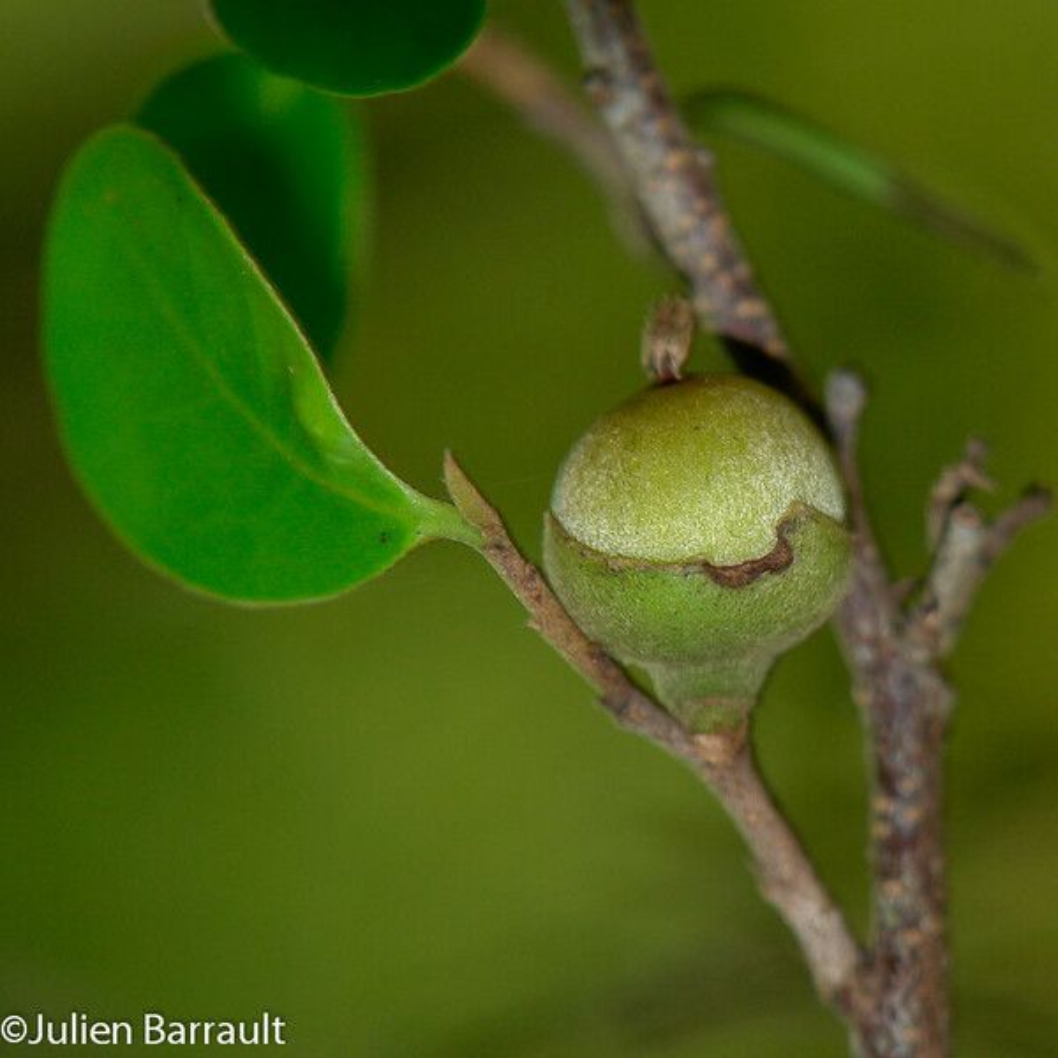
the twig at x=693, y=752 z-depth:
3.5in
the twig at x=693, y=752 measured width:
0.1in
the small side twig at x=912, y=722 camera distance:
3.9in
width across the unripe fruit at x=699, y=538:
0.5in
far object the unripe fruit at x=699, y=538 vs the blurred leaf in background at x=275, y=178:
the blurred leaf in background
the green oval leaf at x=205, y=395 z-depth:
3.5in
